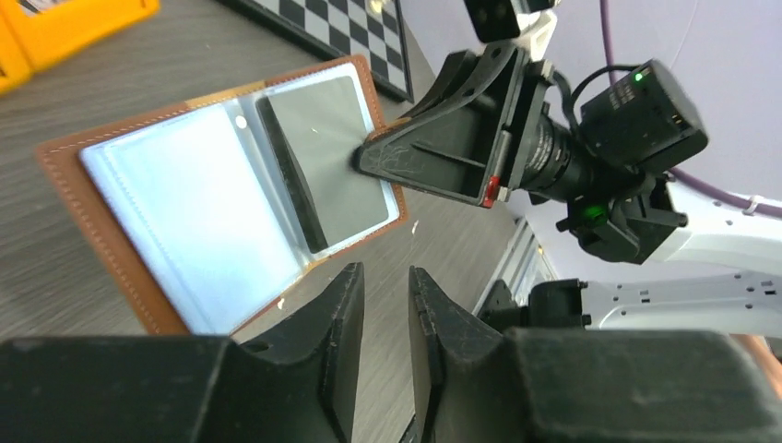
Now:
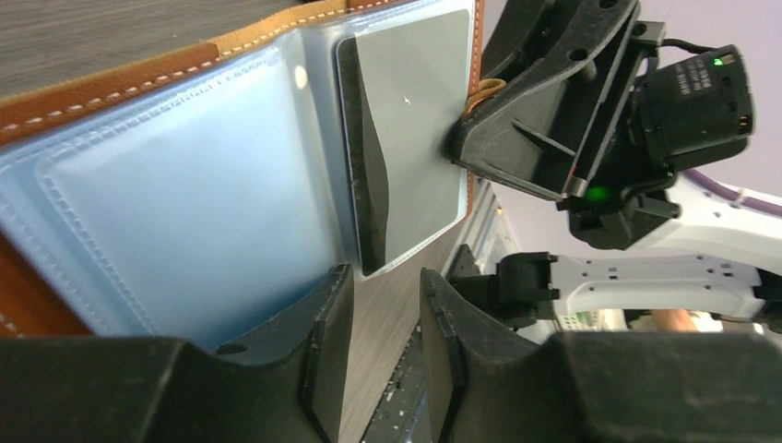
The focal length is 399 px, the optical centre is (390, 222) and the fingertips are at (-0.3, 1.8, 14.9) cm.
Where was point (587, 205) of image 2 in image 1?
[582, 221]
